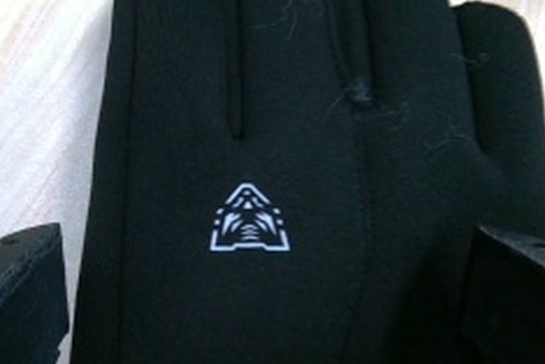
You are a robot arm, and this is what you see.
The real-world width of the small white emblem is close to 13 millimetres.
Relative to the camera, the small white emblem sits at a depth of 103 millimetres.
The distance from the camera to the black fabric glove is 115 millimetres.
